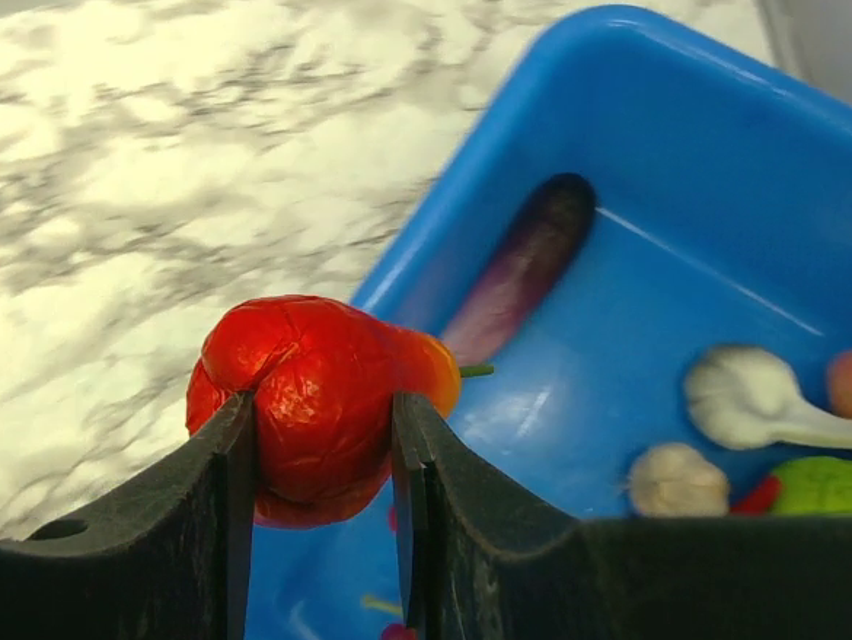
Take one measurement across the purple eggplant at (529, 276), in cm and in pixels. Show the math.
Actual span: about 3.7 cm
Edge pixels: (495, 253), (549, 290)
Span in pixels = sqrt((549 - 495)^2 + (290 - 253)^2) = 65 px
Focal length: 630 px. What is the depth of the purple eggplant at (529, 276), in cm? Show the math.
Distance = focal length * actual span / span in pixels = 630 * 3.7 / 65 = 35.9 cm
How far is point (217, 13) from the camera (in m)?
0.463
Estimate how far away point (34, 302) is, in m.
0.435
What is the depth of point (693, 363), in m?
0.364
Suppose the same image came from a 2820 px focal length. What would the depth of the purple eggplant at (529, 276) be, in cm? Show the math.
Distance = focal length * actual span / span in pixels = 2820 * 3.7 / 65 = 160.5 cm
